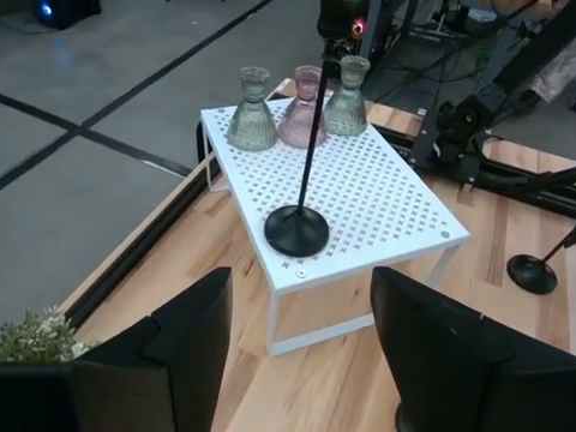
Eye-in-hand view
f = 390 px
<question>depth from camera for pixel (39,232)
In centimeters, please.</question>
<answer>164.1 cm</answer>
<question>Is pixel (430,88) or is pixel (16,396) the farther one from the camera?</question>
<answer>pixel (430,88)</answer>
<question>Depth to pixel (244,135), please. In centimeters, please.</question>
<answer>51.8 cm</answer>
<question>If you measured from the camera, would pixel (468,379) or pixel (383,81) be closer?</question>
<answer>pixel (468,379)</answer>
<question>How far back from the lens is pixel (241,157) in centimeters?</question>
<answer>51.6 cm</answer>
